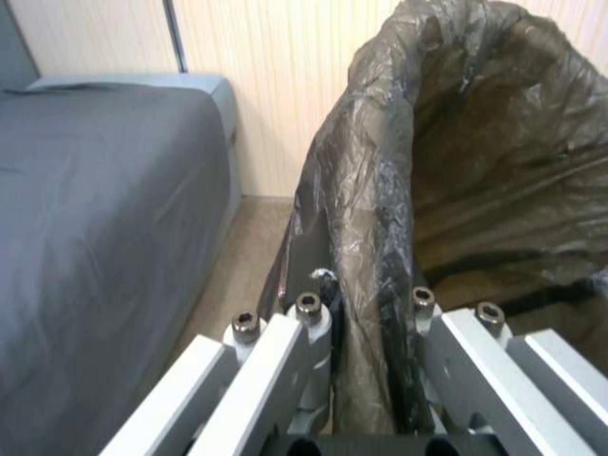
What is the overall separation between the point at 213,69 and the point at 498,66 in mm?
730

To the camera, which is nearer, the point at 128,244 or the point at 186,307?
the point at 128,244

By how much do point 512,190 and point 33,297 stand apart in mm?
435

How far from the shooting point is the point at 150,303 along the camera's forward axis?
1.524ft

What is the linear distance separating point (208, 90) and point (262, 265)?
32.4 cm

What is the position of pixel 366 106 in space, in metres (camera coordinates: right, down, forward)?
(0.027, -0.040, 0.133)

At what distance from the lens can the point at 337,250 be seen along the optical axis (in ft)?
0.393

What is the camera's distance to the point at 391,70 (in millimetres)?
139

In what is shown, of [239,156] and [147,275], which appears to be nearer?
[147,275]

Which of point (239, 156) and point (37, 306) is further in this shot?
point (239, 156)

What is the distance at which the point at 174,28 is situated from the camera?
2.475 feet

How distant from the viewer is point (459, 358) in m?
0.085

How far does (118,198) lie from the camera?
16.75 inches

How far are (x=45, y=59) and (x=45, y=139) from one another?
43.0 cm

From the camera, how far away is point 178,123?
22.71 inches

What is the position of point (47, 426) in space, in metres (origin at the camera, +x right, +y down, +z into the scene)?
(-0.254, 0.146, 0.309)

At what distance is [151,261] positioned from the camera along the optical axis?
46.3 cm
